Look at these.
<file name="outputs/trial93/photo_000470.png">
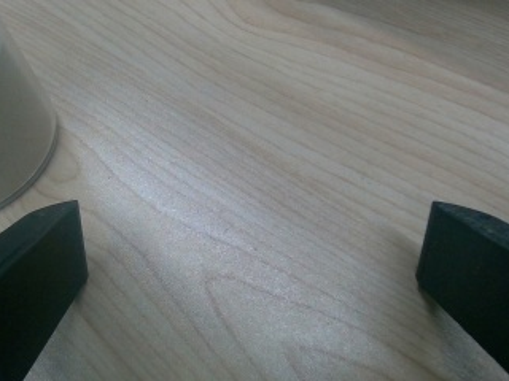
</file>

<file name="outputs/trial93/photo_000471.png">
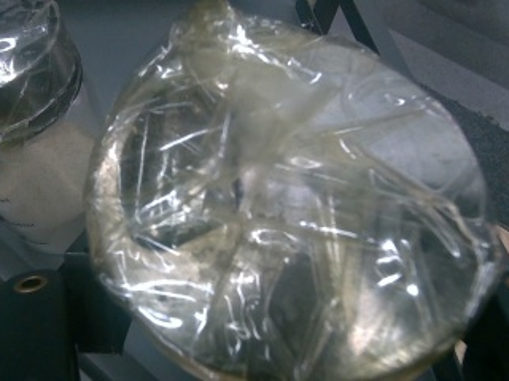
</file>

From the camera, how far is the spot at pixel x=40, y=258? 6 inches
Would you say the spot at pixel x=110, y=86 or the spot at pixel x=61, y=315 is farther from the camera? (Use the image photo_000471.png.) the spot at pixel x=110, y=86
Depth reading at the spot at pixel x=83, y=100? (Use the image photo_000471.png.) 4 inches
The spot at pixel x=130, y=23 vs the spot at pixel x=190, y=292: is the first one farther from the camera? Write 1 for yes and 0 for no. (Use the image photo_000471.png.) 1
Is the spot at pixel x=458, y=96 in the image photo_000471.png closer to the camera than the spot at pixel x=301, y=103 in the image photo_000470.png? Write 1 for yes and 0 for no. 0
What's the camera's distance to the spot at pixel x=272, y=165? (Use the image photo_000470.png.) 4 inches
